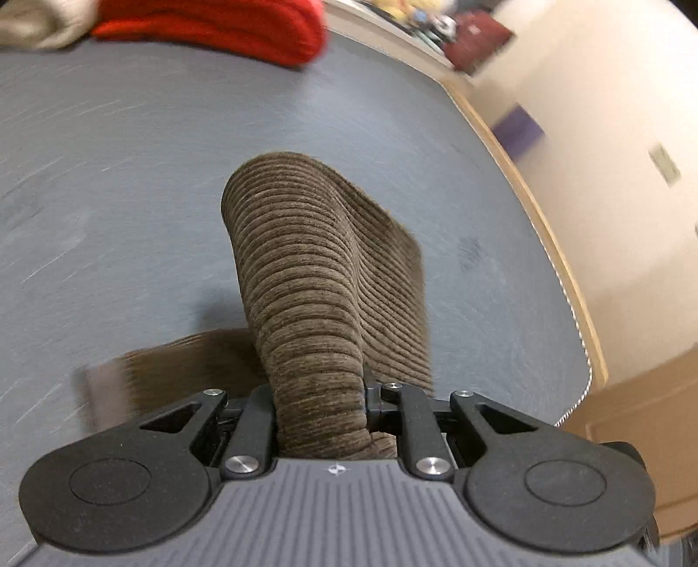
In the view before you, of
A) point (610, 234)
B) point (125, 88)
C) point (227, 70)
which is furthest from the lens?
point (610, 234)

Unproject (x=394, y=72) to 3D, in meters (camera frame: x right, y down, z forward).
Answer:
(0.199, -0.865, 1.076)

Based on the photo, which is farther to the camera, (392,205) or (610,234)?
(610,234)

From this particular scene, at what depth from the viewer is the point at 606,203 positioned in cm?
106.8

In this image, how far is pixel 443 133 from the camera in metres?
0.970

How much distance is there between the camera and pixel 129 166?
13.62 inches

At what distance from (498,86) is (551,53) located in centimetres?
40.1

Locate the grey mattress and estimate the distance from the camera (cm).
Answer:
(130, 174), 34.3 cm

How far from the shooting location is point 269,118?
0.539 meters

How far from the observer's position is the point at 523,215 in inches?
39.79

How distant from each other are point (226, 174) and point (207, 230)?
0.106 metres

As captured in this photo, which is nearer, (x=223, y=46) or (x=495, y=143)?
(x=223, y=46)

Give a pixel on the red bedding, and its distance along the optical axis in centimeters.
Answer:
(209, 26), 50.4 centimeters

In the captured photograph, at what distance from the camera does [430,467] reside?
0.063 meters

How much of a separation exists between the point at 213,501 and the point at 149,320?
293mm

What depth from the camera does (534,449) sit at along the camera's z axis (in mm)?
66

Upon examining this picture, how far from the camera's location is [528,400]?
554 mm

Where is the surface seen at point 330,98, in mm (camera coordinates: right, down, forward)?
(-34, -465, 691)

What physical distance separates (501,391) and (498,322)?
150 millimetres
